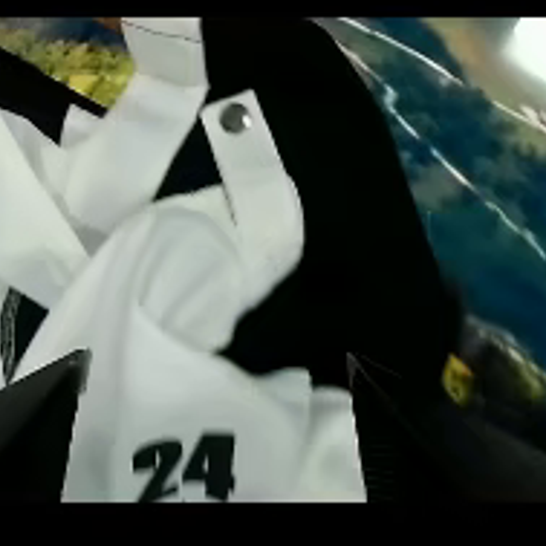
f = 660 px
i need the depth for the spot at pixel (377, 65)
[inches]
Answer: Around 13.9 in.
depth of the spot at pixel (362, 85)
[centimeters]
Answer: About 34.9 cm from the camera.
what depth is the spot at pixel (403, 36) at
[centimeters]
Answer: 34.9 cm, roughly.
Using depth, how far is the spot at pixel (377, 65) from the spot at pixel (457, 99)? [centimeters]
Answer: About 4.4 cm apart.
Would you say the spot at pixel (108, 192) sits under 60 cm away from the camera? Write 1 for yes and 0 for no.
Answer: 1
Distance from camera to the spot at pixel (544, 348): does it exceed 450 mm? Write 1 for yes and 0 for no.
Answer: 0
